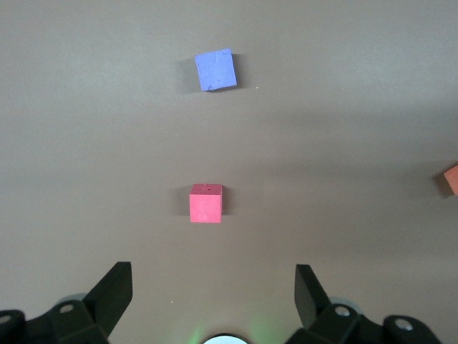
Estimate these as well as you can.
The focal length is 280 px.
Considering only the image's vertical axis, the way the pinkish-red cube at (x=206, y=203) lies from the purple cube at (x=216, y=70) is down.
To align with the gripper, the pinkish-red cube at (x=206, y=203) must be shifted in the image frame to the right.
